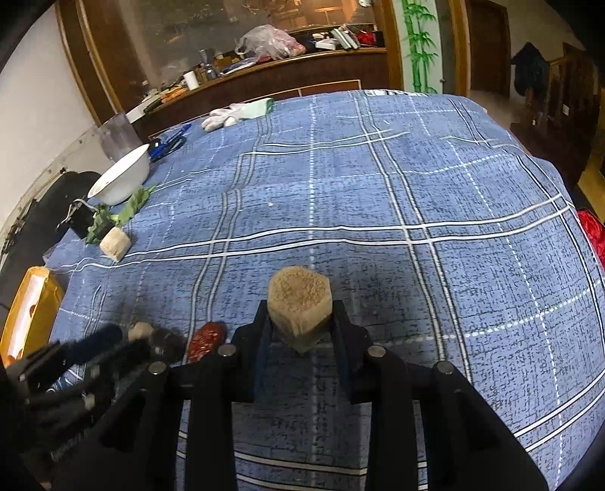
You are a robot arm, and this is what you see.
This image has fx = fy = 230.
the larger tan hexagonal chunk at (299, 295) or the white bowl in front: the larger tan hexagonal chunk
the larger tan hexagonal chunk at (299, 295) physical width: 0.027 meters
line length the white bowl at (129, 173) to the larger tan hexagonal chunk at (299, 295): 0.337 meters
